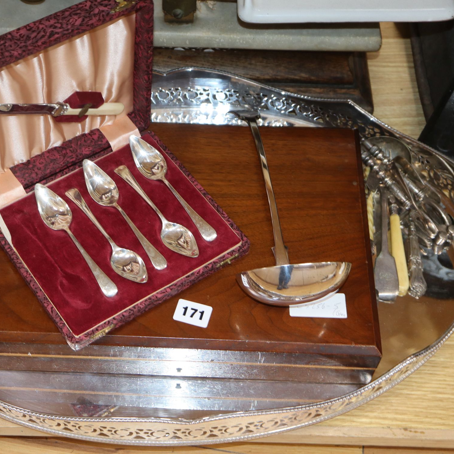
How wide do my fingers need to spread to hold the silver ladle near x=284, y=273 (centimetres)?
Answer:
10.3 centimetres
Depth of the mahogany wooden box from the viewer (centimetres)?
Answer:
91.8 centimetres
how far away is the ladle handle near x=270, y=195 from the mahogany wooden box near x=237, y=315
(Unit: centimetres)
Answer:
13.8 centimetres
